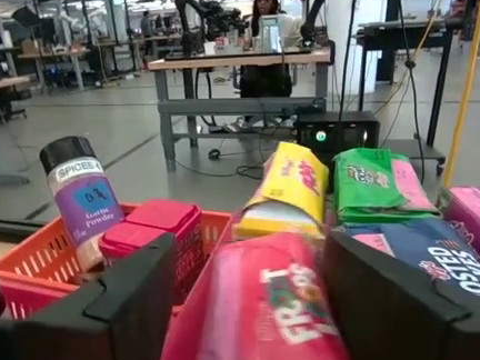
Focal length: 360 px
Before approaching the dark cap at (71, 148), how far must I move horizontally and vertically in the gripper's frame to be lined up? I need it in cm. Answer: 13.1 cm left, then 2.1 cm down
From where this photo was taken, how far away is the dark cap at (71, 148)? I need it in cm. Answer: 30.0 cm
